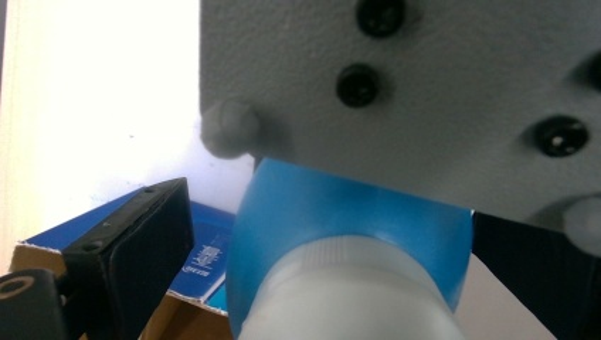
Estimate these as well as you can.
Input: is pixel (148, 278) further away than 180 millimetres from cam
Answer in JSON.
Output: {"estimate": false}
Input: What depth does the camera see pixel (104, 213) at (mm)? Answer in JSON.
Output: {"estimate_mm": 293}
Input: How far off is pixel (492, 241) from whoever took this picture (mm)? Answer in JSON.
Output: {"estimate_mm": 85}
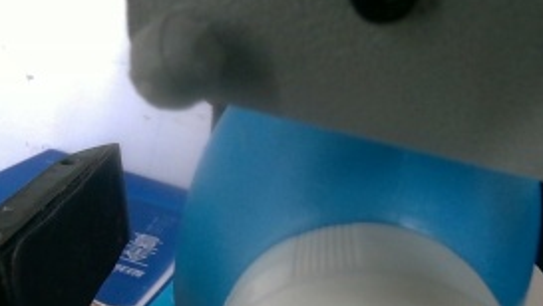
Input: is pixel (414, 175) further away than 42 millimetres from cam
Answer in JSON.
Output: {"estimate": true}
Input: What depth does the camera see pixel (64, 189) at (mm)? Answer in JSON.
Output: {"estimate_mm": 91}
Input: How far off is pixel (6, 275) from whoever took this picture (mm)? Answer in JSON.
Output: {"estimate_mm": 72}
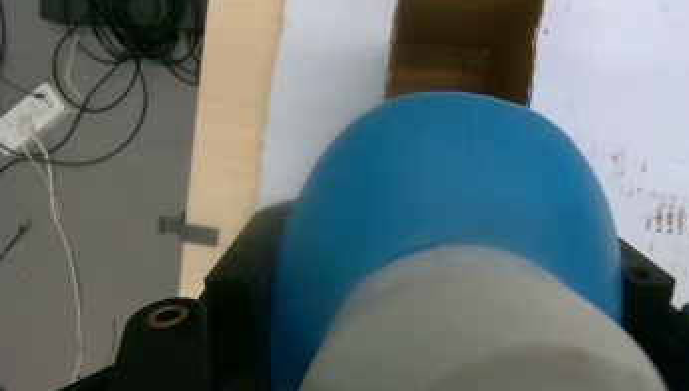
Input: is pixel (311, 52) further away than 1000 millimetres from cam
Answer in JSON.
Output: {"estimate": false}
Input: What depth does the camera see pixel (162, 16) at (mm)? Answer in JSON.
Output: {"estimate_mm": 1143}
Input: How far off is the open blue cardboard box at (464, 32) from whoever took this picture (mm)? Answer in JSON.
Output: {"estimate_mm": 398}
